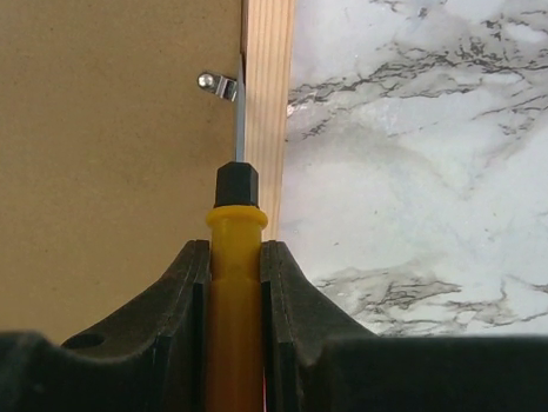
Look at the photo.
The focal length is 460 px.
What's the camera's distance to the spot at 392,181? 20.7 centimetres
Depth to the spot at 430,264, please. 23.3 centimetres
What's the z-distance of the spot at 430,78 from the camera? 18.4 centimetres
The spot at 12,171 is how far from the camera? 17.4 centimetres
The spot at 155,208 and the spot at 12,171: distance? 5.7 centimetres
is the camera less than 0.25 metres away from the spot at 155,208 yes
